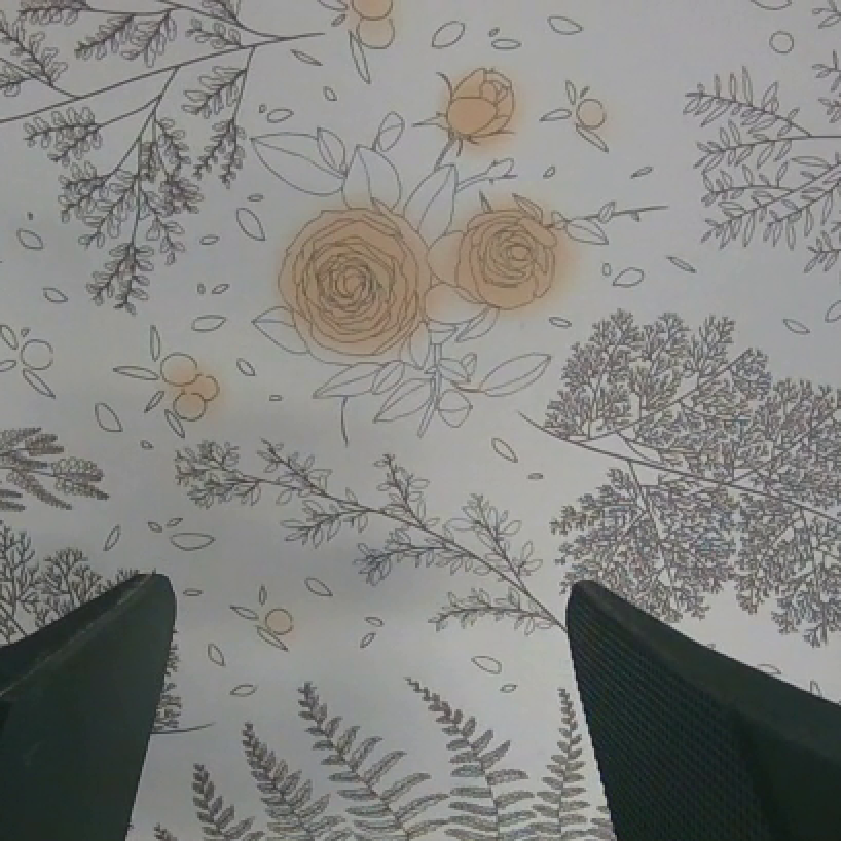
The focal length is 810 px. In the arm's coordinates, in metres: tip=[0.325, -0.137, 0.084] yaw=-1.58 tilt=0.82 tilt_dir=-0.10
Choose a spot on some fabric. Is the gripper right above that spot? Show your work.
Fabric: pixel (383, 319)
Where the gripper would land: (341, 553)
Offset right in the picture ≈ 0.010 m
Offset up in the picture ≈ 0.062 m
Picture right, in the arm's axes = (cos(yaw), sin(yaw)) = (cos(-1.58), sin(-1.58)) = (-0.009, -1.000)
Picture up, in the arm's axes = (-sin(yaw), cos(yaw)) = (1.000, -0.009)
Move = offset right × picture right + offset up × picture up = 0.010 × (-0.009, -1.000) + 0.062 × (1.000, -0.009) = (0.062, -0.011) m
Target = tip + move = (0.325, -0.137) + (0.062, -0.011) = (0.387, -0.148) m
Length of the move = √(0.062² + (-0.011)²) = 0.063 m
Lined up (within 0.02 m)? 0.063 ≥ 0.02, so no
